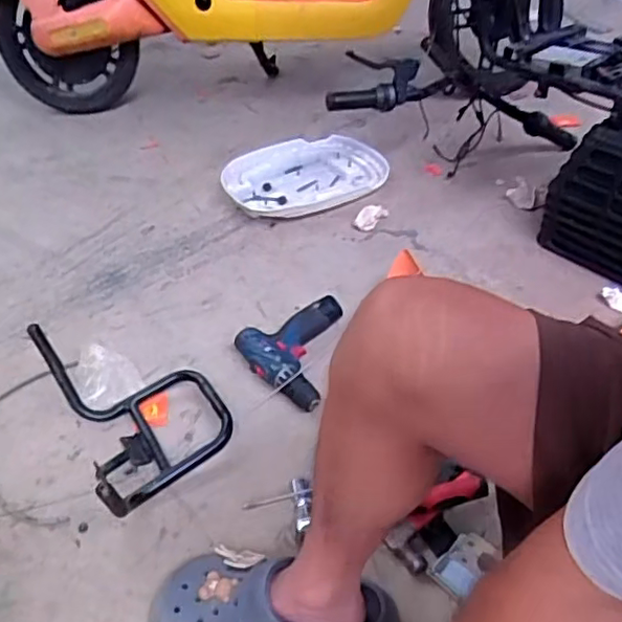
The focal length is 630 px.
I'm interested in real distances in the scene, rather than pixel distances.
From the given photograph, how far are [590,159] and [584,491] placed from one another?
935 millimetres

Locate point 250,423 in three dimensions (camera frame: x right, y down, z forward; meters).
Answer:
(-0.090, 0.169, 0.926)

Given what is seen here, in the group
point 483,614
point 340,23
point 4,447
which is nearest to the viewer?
point 483,614

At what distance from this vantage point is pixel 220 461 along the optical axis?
2.866 ft

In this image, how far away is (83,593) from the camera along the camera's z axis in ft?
2.413

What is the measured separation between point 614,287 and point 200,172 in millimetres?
954

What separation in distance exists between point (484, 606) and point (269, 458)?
1.766 ft

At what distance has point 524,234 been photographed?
1288 millimetres

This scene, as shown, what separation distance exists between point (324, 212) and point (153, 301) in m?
0.419

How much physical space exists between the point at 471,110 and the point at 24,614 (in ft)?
4.423

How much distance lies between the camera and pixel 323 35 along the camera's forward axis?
1785mm

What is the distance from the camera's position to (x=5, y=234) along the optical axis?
4.444 feet

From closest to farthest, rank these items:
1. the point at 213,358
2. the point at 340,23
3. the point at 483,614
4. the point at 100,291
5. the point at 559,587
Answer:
the point at 559,587 < the point at 483,614 < the point at 213,358 < the point at 100,291 < the point at 340,23

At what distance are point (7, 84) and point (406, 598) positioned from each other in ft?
5.660

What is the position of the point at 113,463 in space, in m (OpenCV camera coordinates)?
(-0.282, 0.218, 0.877)

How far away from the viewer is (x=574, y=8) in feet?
7.764

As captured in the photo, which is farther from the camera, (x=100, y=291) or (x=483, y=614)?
(x=100, y=291)

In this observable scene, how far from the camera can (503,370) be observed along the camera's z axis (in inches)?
16.02

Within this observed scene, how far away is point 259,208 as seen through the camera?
4.444 ft

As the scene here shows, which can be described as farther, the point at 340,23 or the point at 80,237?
the point at 340,23

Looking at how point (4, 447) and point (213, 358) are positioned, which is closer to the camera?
point (4, 447)

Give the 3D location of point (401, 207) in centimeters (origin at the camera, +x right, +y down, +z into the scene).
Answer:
(19.3, -21.9, 137.3)

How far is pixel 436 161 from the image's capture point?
154.9 cm
